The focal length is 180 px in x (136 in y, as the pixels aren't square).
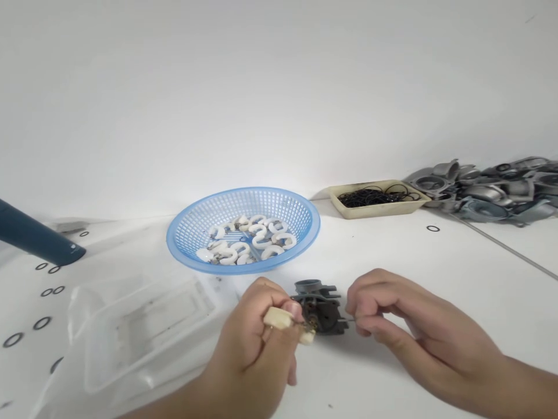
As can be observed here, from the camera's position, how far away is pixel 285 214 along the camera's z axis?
0.437 m

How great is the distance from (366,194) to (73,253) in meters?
0.732

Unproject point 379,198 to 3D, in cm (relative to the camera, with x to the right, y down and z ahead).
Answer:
(22.9, -3.3, 46.7)

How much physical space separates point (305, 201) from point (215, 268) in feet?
0.736

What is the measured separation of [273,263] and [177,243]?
0.178 m

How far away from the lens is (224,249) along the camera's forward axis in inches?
13.99

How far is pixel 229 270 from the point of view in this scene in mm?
249

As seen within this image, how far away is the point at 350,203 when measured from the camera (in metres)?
0.482

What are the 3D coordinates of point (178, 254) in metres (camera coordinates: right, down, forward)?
(-0.156, 0.093, 0.266)

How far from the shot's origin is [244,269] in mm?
252

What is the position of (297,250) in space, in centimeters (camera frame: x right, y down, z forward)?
(2.5, 7.8, 27.0)

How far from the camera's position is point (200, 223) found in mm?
405

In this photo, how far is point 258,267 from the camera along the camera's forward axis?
0.254 m

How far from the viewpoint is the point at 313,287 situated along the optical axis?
251 mm

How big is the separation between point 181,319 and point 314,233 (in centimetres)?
27.0

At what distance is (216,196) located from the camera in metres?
0.427

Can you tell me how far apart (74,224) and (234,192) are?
0.512 m

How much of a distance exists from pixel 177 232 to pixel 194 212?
0.079 metres
